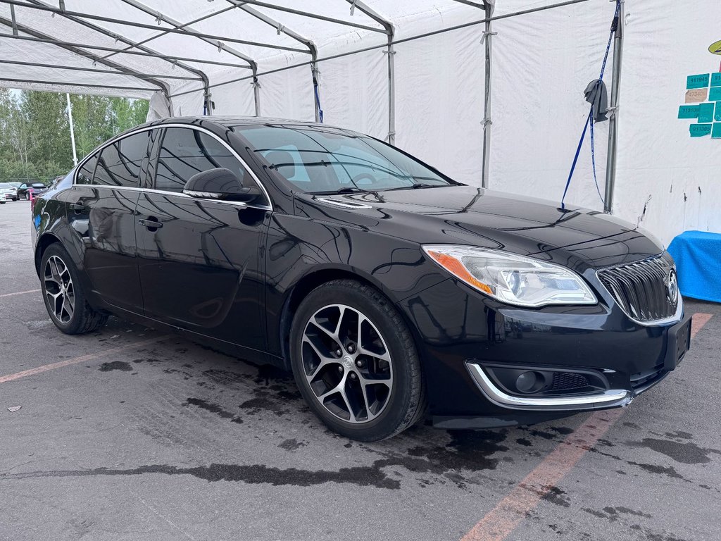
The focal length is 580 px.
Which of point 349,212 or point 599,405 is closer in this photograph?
point 599,405

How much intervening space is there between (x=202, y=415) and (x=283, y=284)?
82 centimetres

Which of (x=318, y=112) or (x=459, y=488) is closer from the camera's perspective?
(x=459, y=488)

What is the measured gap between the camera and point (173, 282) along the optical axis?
3.27 m

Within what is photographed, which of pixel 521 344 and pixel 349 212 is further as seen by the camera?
pixel 349 212

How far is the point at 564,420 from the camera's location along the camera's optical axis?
2834 mm

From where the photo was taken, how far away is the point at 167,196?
3357 millimetres

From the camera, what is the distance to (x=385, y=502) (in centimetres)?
214

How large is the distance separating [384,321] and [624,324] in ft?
3.00

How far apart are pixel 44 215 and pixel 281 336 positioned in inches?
110

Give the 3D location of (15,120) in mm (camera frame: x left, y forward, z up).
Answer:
(31578, 53312, 13681)

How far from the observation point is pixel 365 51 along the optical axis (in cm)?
875

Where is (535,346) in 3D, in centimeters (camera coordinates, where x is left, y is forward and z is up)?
(-64, 213, -28)

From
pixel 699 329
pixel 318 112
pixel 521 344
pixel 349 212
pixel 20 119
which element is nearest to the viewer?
pixel 521 344

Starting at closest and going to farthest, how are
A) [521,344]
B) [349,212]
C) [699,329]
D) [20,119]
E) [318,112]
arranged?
1. [521,344]
2. [349,212]
3. [699,329]
4. [318,112]
5. [20,119]

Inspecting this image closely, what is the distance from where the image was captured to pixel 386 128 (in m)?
8.73

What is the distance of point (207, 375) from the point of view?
350cm

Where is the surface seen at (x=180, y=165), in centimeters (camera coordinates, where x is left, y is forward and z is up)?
(104, 338, 61)

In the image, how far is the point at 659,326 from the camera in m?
2.32

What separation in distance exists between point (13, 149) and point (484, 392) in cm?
6178

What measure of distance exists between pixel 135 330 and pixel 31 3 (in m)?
6.94

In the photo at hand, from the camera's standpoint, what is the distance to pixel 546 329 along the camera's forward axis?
212 cm

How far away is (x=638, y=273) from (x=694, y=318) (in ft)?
9.62
